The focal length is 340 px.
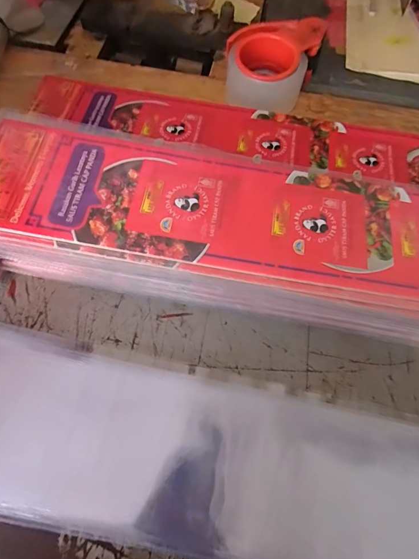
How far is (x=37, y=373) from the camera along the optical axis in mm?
296

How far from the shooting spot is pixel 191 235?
0.270m

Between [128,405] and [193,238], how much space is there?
16.1 centimetres

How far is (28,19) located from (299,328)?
0.571 metres

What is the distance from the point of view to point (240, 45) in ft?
1.394

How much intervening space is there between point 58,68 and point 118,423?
48.0 cm

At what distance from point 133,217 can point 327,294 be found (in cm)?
16.3

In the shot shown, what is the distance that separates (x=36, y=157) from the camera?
0.283m

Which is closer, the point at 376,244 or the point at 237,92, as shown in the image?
the point at 376,244

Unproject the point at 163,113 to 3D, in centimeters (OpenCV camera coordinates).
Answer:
(-5.2, -18.8, 38.6)

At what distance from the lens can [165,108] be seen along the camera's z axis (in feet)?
1.275

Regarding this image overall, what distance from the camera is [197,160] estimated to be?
29.6cm

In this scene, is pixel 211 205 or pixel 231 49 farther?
pixel 231 49

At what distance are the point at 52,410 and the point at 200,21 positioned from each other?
0.549m

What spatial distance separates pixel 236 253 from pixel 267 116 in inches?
8.43

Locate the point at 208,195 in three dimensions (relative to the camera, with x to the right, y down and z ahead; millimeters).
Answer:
(0, -70, 285)

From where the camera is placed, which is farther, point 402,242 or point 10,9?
point 10,9

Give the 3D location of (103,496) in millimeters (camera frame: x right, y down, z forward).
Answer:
(-86, 177, 278)

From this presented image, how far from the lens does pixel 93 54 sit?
485mm

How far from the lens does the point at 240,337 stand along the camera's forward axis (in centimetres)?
33.9

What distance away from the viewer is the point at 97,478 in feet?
0.924
